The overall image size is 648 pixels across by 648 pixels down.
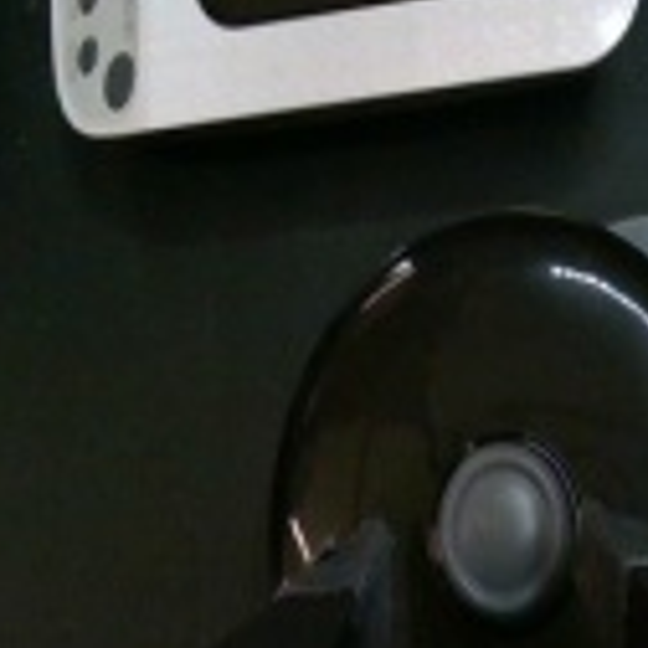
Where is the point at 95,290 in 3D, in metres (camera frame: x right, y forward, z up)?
(-0.078, 0.296, 0.008)

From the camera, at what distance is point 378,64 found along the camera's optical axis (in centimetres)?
24.5

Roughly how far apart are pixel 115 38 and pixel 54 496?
0.115 meters

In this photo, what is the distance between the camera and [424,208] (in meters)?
0.266

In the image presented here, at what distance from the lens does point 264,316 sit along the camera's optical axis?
0.276 m

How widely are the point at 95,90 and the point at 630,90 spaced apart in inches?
6.63

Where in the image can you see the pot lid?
(444,372)

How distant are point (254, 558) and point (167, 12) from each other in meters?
0.130

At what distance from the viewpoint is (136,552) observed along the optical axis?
27.5cm

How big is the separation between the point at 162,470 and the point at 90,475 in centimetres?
2.6

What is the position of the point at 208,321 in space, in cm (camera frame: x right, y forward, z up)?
(-3.8, 28.2, 0.0)

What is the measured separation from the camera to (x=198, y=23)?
263mm

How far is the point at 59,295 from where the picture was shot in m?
0.299

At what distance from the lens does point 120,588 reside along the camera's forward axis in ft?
0.899

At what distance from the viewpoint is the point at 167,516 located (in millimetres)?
274
